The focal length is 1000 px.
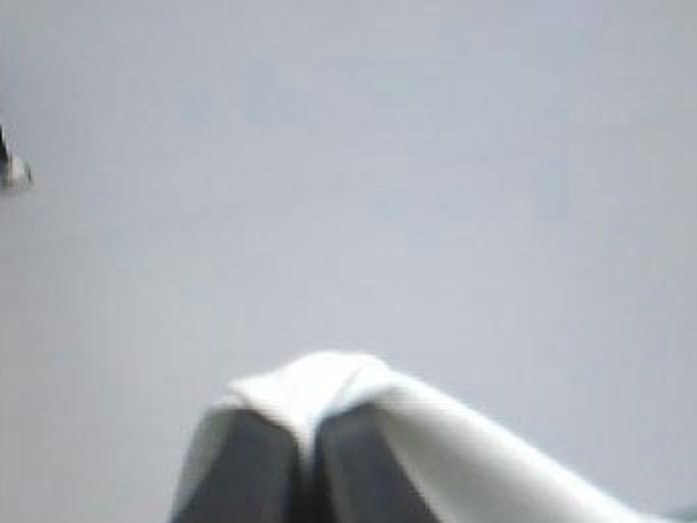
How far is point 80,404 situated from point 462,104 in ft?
4.105

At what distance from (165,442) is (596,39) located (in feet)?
5.793

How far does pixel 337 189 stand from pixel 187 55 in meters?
0.844

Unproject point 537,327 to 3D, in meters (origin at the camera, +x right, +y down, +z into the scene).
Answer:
(0.330, 0.114, 1.783)

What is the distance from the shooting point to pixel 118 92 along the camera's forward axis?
102.51 inches

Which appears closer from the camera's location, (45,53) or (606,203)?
(606,203)

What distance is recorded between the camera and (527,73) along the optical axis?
8.525 feet

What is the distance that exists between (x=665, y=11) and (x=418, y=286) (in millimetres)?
1501

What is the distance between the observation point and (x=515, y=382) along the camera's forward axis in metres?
1.672

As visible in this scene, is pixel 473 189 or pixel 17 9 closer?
pixel 473 189

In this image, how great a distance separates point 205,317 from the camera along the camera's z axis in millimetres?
1837

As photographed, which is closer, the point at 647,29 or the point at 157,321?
the point at 157,321

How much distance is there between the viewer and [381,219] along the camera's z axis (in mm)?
2068

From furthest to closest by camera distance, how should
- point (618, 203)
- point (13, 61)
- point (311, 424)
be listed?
point (13, 61) > point (618, 203) > point (311, 424)

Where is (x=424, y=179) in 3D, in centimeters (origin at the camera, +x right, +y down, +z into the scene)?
(16.6, -18.1, 219.4)

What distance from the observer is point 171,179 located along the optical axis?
2232 mm

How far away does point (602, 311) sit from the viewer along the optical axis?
181.4 cm

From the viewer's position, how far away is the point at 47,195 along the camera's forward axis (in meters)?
2.195

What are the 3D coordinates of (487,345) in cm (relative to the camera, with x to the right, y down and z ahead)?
(23.8, 14.4, 174.7)

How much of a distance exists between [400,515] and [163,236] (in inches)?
78.68

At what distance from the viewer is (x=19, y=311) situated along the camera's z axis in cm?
187.5

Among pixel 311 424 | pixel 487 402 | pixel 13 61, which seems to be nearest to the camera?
pixel 311 424

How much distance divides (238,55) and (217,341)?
1.222 m
